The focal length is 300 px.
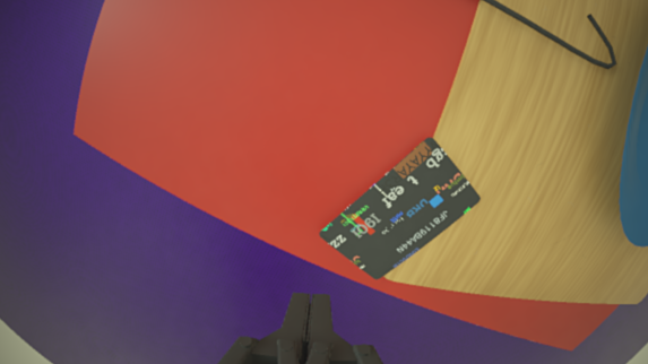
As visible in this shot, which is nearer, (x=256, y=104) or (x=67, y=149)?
(x=256, y=104)

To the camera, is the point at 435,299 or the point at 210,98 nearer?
the point at 210,98

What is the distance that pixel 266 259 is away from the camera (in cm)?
114.8

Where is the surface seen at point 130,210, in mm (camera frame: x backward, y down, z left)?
(-1091, 120, 823)

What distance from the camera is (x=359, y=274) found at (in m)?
0.19

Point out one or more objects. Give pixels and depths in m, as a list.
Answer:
- card [402, 210]: 0.166 m

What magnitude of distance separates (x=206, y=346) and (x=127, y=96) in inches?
68.51

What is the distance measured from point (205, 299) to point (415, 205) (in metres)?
1.38

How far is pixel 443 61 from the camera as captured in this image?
0.13m

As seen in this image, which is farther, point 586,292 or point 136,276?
point 136,276

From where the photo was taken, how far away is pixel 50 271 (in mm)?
1352

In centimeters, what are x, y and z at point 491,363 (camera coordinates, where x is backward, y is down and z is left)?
(-148.6, 118.3, -107.9)

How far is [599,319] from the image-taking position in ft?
0.74

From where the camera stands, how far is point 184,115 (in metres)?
0.15

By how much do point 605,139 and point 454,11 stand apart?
14.1 centimetres

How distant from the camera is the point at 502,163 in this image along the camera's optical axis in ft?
0.50

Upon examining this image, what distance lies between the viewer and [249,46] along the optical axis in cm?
13.6

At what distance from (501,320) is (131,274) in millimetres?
1573
